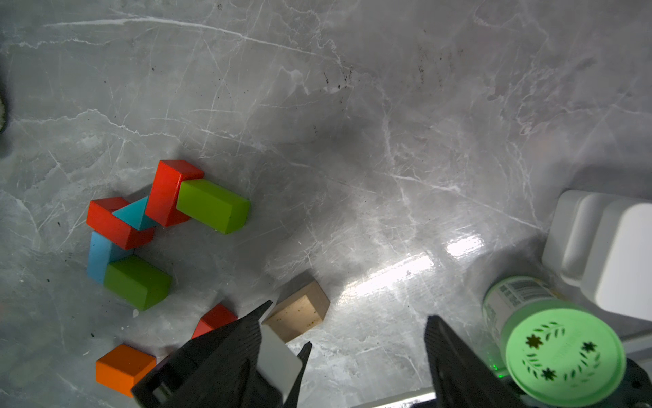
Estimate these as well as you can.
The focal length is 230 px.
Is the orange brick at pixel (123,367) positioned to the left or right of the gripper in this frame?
left
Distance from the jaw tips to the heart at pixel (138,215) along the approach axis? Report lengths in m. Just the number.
0.152
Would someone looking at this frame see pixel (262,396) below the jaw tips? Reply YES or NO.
YES.
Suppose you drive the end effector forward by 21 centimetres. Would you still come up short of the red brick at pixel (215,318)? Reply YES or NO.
NO.
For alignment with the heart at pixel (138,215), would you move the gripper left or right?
left
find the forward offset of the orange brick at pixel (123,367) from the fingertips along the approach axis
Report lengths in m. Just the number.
0.109
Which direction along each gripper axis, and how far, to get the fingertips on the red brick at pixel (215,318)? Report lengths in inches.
left: 5.2, down: 5.4, forward: 4.3
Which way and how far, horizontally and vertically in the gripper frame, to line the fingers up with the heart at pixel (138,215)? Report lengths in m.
left: 0.215, down: 0.037
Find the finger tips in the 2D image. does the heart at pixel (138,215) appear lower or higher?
Higher.
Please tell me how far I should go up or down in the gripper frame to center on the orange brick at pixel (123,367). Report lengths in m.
down: 0.224
